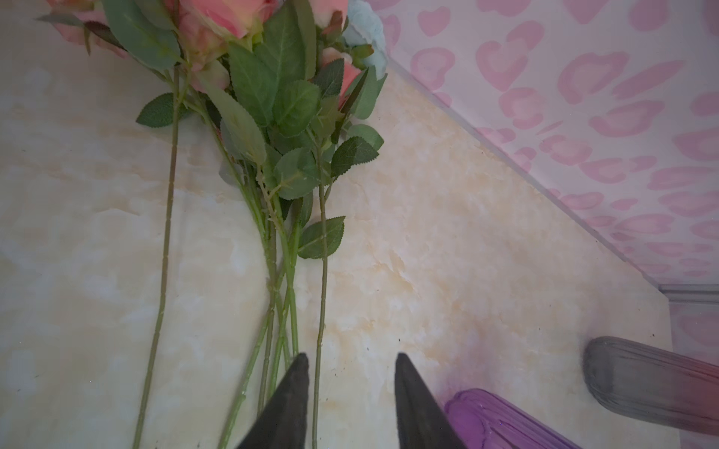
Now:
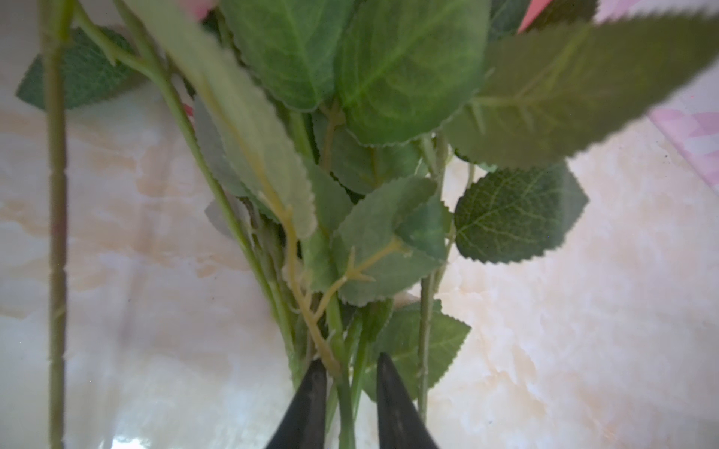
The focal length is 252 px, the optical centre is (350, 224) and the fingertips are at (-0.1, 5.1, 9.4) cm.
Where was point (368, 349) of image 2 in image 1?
[299, 231]
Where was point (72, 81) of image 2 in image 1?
[165, 115]
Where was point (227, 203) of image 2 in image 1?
[230, 167]
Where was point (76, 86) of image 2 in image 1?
[167, 117]
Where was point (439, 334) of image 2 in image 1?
[330, 226]
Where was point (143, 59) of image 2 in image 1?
[197, 105]
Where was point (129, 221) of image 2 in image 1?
[184, 176]
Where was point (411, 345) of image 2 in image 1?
[322, 233]
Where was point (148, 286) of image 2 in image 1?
[193, 205]
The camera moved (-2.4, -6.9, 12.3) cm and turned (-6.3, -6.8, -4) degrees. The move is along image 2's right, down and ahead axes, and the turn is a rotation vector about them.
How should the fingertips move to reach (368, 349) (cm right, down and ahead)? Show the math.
Match in image 1: (299, 231)
Lens distortion: small
Without the rotation = (299, 231) rotated by (6.3, 6.8, 4) degrees = (330, 201)
Disparity in y = 201 − 349 = -148 px
Pixels from centre = 201 − 224 = -23 px
Depth = (focal length × move down − pixels from centre × move ahead) ÷ disparity = (252 × (-6.9) − (-23) × 12.3) ÷ (-148) = (-1738.8 − (-282.9)) ÷ (-148) = -1455.9 ÷ (-148) = 9.8 cm
Right of the camera ≈ 0.7 cm
Down from the camera ≈ 4.6 cm
From the fingertips = (right, down, depth) − fingertips = (0.7, 4.6, 9.8) − (-0.1, 5.1, 9.4) = (0.8, -0.5, 0.4) cm
Is that point where the fingertips would close? maybe
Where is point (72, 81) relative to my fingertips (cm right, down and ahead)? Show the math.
Match in image 1: (165, 115)
Lens distortion: small
Without the rotation = (165, 115) rotated by (6.3, 6.8, 4) degrees = (207, 79)
Disparity in x = 207 − 72 = 135 px
Pixels from centre = 207 − 350 = -143 px
Depth = (focal length × move right − pixels from centre × move ahead) ÷ disparity = (252 × (-2.4) − (-143) × 12.3) ÷ 135 = (-604.8 − (-1758.9)) ÷ 135 = 1154.1 ÷ 135 = 8.5 cm
Right of the camera ≈ -9.4 cm
Down from the camera ≈ -4.6 cm
From the fingertips = (right, down, depth) − fingertips = (-9.4, -4.6, 8.5) − (-0.1, 5.1, 9.4) = (-9.3, -9.7, -0.9) cm
Is that point where the fingertips would close? no
